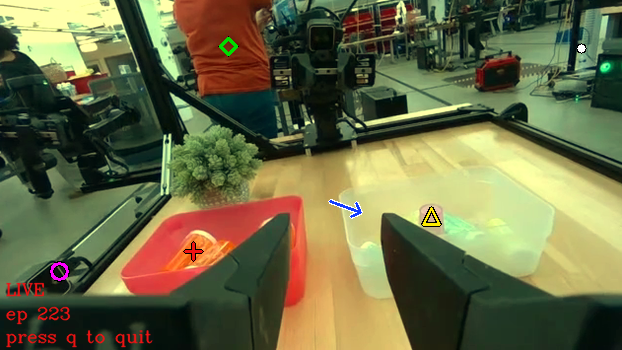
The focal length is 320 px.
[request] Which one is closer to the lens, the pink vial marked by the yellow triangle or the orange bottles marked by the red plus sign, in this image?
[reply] Closer: the pink vial
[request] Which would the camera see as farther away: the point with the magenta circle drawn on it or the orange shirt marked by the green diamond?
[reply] I think the orange shirt marked by the green diamond.
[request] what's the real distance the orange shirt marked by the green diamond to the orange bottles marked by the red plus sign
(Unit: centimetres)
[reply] About 104.4cm.
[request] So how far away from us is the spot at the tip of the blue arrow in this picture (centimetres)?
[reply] Somewhere near 40.3cm.
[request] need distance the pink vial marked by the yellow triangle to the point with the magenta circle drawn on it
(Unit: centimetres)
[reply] 44.4cm
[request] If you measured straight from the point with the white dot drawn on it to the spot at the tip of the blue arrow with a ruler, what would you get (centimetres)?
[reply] My estimate is 461.5cm.
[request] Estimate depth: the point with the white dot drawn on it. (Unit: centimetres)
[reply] Estimated at 357.8cm.
